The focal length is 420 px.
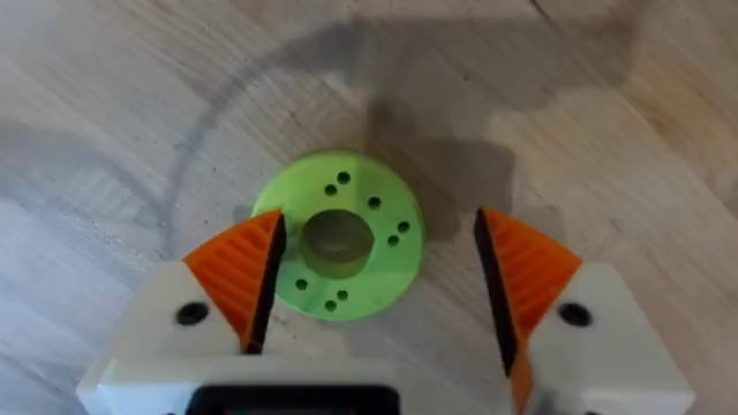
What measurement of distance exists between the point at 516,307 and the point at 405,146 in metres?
0.11

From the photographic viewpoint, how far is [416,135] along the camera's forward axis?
214 mm

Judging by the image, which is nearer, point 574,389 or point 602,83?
point 574,389

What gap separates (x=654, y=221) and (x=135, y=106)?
27.8cm

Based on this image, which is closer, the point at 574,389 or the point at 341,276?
the point at 574,389

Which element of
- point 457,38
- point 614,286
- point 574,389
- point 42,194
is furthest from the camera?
point 42,194

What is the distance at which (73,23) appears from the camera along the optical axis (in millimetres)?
197

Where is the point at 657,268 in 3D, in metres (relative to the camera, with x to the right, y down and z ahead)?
(0.160, 0.038, 0.237)

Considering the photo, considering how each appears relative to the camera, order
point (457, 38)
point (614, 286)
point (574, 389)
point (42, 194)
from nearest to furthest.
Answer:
1. point (574, 389)
2. point (614, 286)
3. point (457, 38)
4. point (42, 194)

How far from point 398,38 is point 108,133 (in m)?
0.15

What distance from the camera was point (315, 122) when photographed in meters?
0.21

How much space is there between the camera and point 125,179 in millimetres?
220

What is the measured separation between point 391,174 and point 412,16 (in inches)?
2.95

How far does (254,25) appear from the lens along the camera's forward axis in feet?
0.65

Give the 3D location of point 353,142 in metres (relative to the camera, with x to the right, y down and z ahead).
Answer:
(-0.010, -0.030, 0.215)

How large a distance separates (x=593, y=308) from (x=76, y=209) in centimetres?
24.5

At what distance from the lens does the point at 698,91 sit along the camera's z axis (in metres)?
0.21

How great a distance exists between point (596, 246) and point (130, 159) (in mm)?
253

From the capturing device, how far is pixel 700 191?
0.23 meters

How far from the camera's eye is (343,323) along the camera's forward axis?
246 mm

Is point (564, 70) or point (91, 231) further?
point (91, 231)

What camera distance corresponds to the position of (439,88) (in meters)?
0.21

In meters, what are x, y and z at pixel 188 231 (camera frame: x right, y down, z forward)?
(-0.100, 0.016, 0.229)
